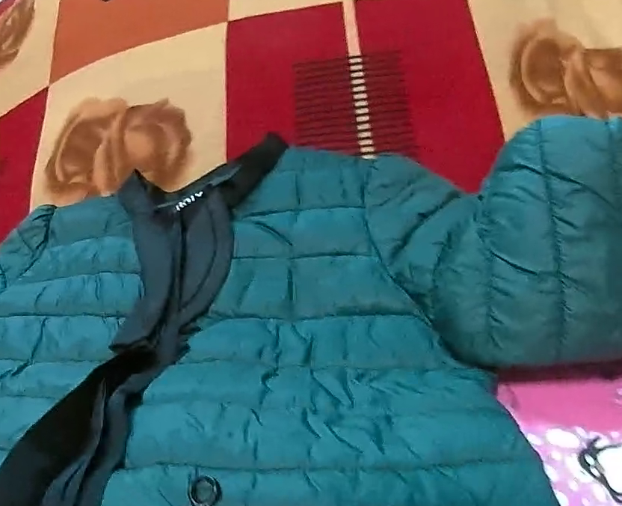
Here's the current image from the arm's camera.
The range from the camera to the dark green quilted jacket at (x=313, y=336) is 12 in.
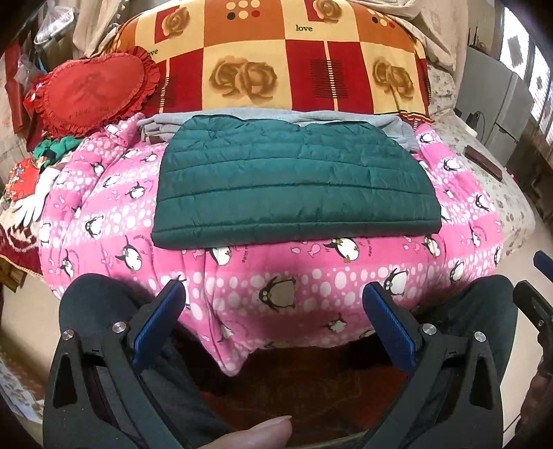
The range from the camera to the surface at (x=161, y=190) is 11 in.
